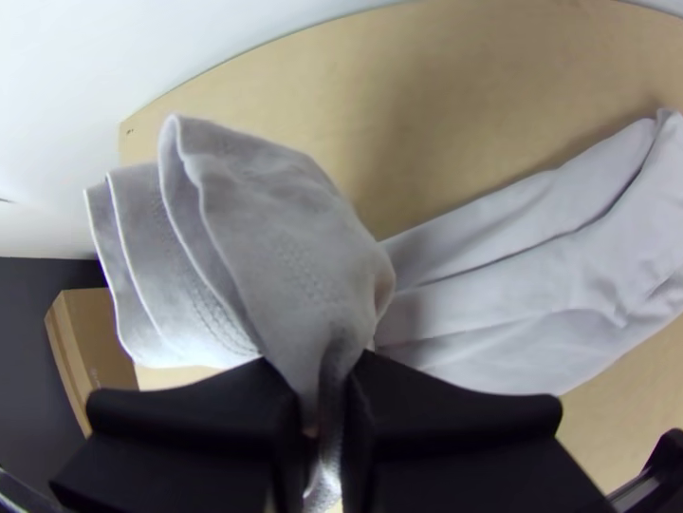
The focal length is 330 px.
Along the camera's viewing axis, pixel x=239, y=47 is 0.310 metres out.
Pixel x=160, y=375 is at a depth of 0.321 metres.
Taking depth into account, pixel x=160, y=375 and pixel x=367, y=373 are 0.347 metres apart.
